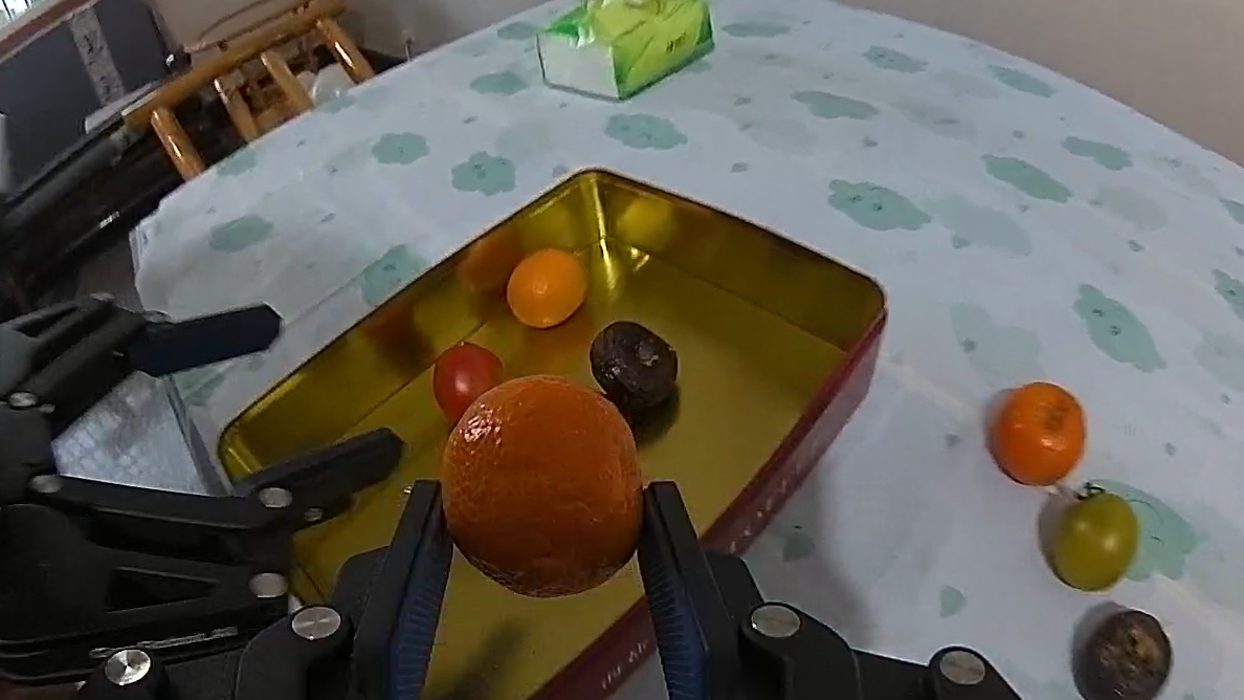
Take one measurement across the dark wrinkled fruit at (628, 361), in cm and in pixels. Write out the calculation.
Physical size ≈ 3.9 cm
Edge pixels: (600, 332), (666, 399)
Apparent size = √((666 - 600)² + (399 - 332)²) = 94 px
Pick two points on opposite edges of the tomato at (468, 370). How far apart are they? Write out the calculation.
Physical size ≈ 3.2 cm
Edge pixels: (436, 400), (489, 351)
Apparent size = √((489 - 436)² + (400 - 351)²) = 72 px
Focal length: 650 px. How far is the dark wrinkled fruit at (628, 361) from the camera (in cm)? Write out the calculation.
Distance from the camera = focal length · physical size / apparent size = 650 · 3.9 / 94 = 27.0 cm
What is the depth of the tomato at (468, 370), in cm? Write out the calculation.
Distance from the camera = focal length · physical size / apparent size = 650 · 3.2 / 72 = 28.9 cm
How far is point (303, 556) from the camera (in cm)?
25.0
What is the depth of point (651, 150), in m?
0.425
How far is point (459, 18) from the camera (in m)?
1.673
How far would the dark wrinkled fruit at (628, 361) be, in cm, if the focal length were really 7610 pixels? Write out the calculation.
Distance from the camera = focal length · physical size / apparent size = 7610 · 3.9 / 94 = 315.7 cm
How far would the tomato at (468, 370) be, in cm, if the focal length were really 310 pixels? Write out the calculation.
Distance from the camera = focal length · physical size / apparent size = 310 · 3.2 / 72 = 13.8 cm
